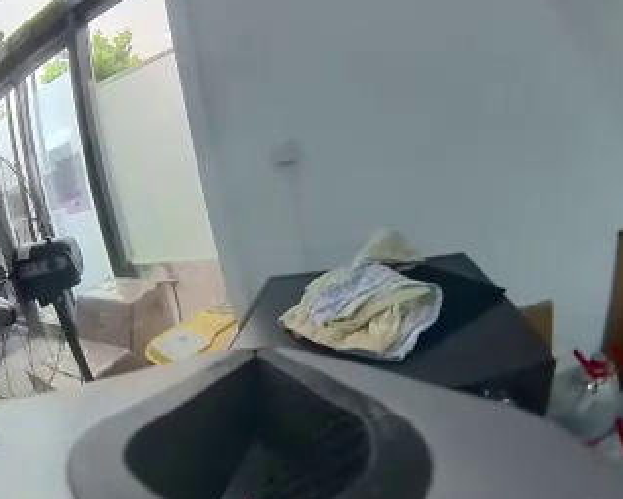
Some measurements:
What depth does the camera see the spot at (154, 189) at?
156 cm
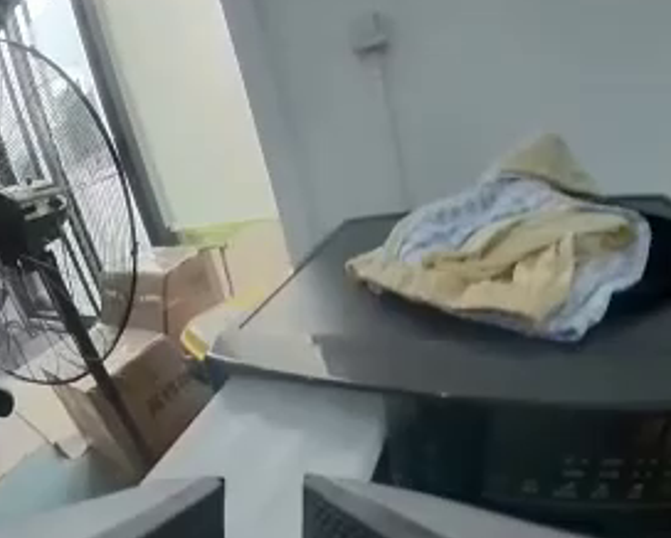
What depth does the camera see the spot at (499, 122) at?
82 cm
